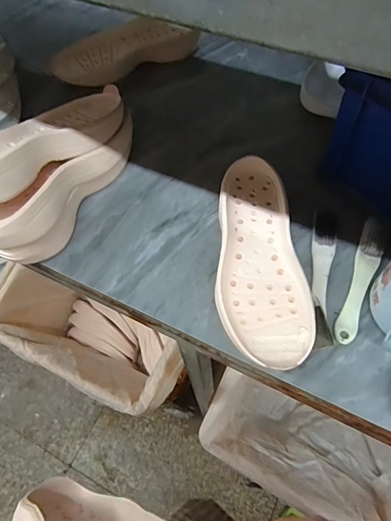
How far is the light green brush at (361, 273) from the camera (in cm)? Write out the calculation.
Edge pixels: (379, 222), (341, 344)
Real span across the view ≈ 14.3 cm
Apparent span = √((379 − 341)² + (344 − 222)²) = 128 px
Focal length ≈ 380 px
Depth = focal length × real span ÷ apparent span = 380 × 14.3 ÷ 128 = 42.5 cm
